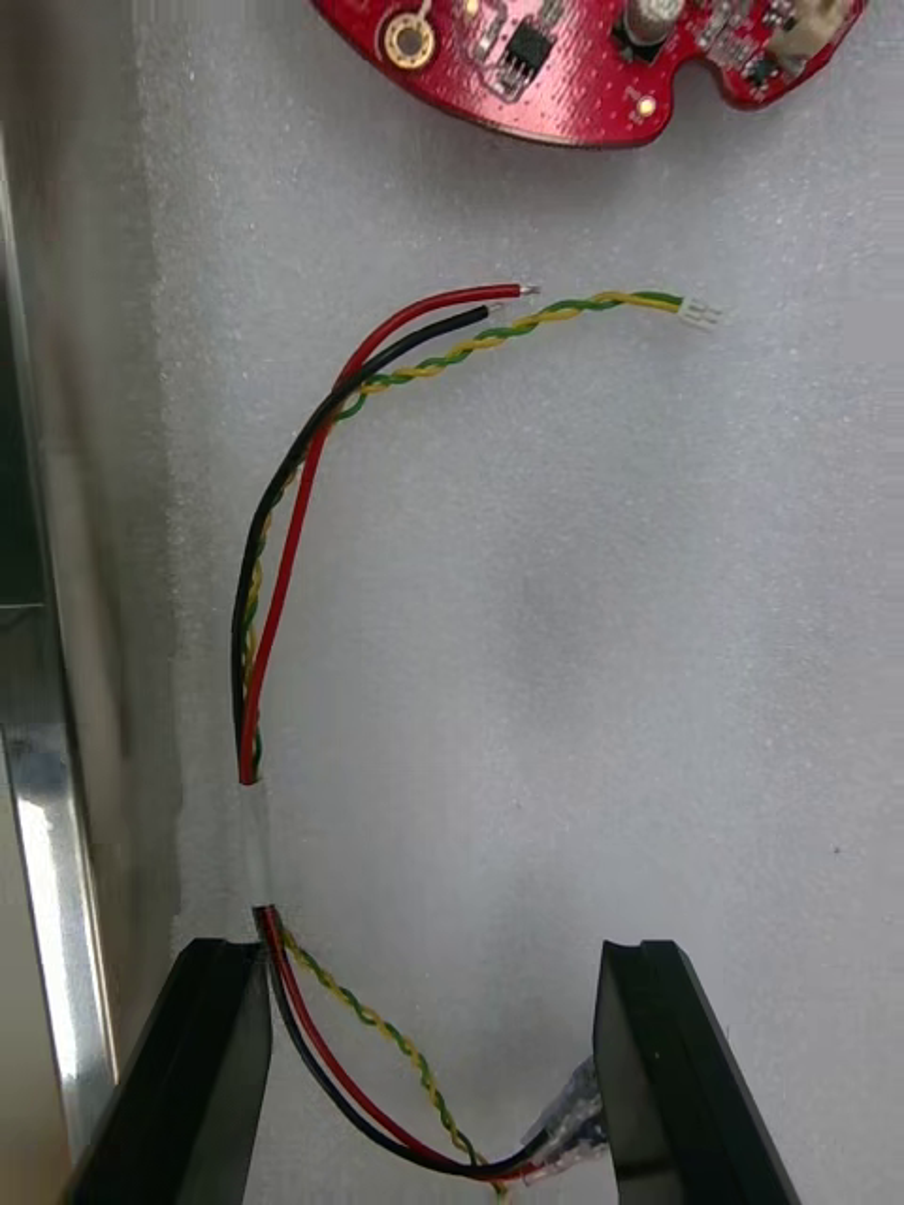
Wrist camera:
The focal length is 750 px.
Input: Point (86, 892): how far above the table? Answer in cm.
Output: It's 2.1 centimeters up.
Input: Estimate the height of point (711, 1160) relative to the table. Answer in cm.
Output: Its height is 6.5 centimeters.
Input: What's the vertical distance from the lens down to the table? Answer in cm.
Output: The camera is at 12.0 centimeters.
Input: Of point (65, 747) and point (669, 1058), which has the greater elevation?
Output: It's point (669, 1058).
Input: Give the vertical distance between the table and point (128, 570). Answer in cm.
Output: It's 0.0 centimeters up.
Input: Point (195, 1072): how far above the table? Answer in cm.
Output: Its height is 5.7 centimeters.
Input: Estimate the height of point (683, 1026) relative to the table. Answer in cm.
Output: Its height is 4.8 centimeters.
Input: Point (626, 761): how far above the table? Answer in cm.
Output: Its height is 0.0 centimeters.
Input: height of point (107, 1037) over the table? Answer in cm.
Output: It's 2.2 centimeters up.
